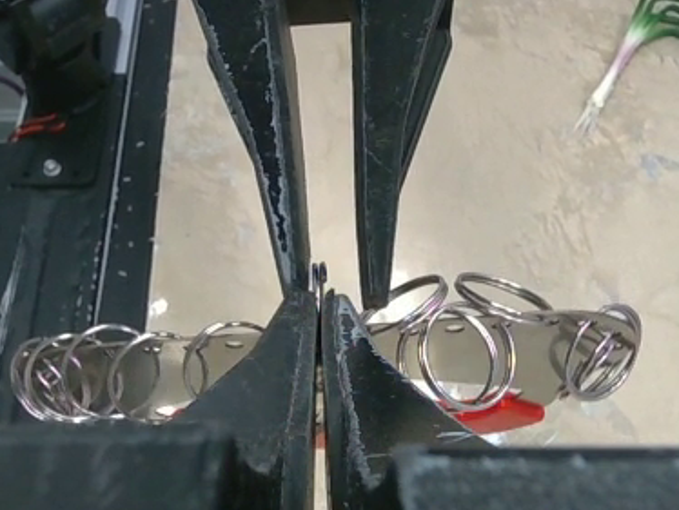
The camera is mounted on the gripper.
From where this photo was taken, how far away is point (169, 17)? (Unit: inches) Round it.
Roughly 27 in

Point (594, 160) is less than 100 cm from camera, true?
Yes

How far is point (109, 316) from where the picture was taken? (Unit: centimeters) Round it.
Roughly 53 cm

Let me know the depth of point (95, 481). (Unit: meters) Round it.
Roughly 0.03 m

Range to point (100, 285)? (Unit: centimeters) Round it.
Roughly 54 cm

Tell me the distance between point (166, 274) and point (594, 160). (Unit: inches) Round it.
Roughly 15 in

